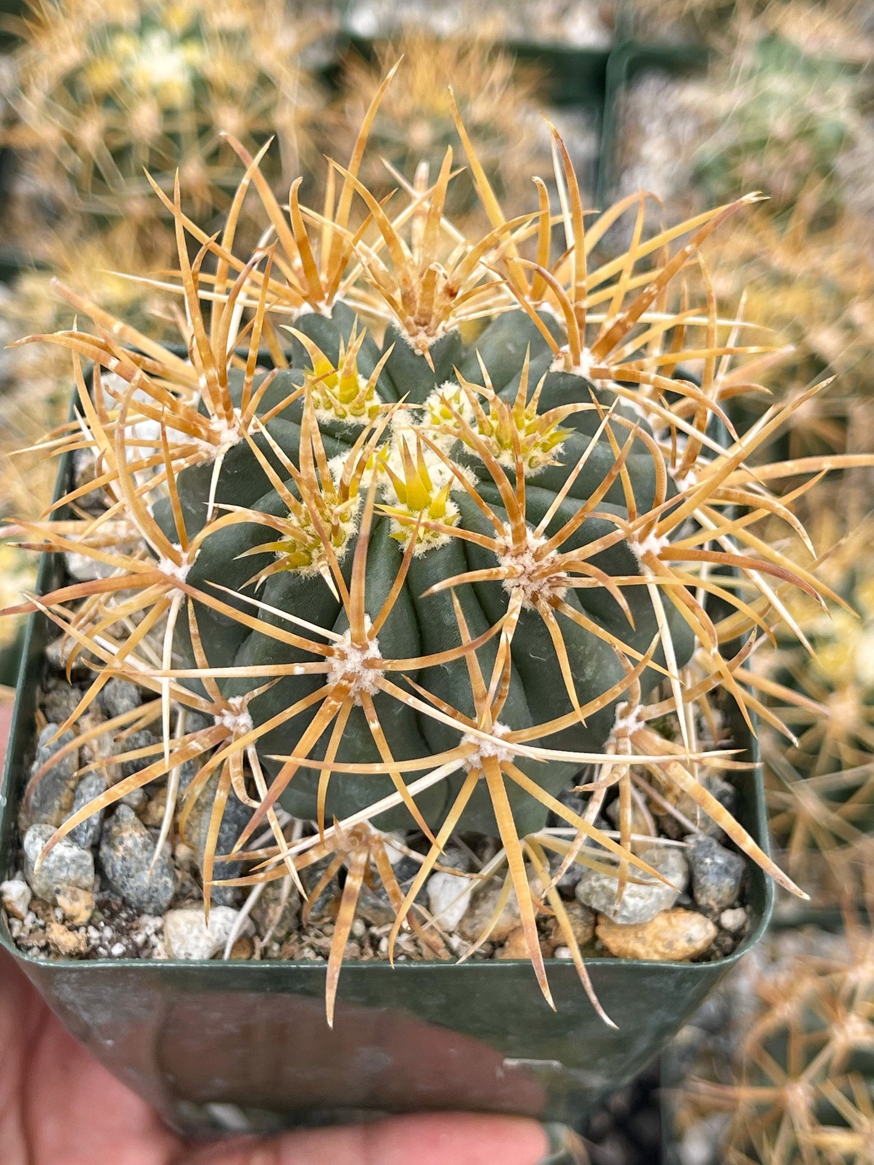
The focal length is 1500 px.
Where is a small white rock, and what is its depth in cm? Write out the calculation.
Location: (197, 932)
Opposite edges: (164, 941), (236, 919)
Span in the image = sqrt((236 - 164)^2 + (941 - 919)^2) = 75 px
Physical span ≈ 1.1 cm
Depth = focal length * physical span / span in the image = 1500 * 1.1 / 75 = 22.0 cm
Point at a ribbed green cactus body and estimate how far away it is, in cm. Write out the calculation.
Location: (424, 572)
Opposite edges: (378, 824), (504, 316)
Span in the image = sqrt((504 - 378)^2 + (824 - 316)^2) = 523 px
Physical span ≈ 6.7 cm
Depth = focal length * physical span / span in the image = 1500 * 6.7 / 523 = 19.2 cm
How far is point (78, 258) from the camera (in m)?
0.305
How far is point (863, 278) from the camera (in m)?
0.281
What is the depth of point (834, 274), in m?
0.286
